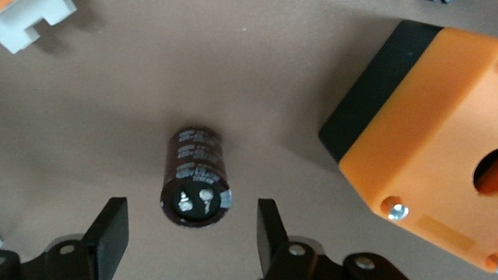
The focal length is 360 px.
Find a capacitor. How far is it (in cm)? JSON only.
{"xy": [195, 199], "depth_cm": 15.1}
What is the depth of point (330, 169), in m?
0.20
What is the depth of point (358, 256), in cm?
10.9
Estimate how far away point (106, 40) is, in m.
0.17
